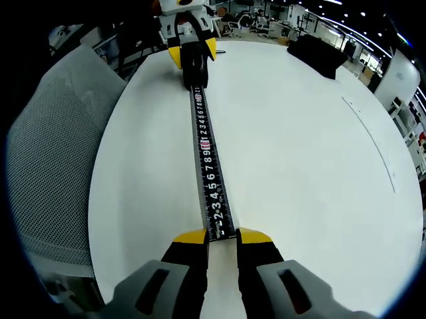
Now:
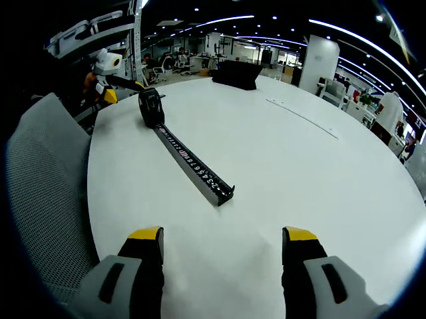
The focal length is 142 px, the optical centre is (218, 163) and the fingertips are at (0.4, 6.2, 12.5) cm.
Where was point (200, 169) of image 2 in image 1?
[210, 172]
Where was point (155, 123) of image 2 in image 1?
[193, 86]
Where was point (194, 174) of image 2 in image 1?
[200, 175]
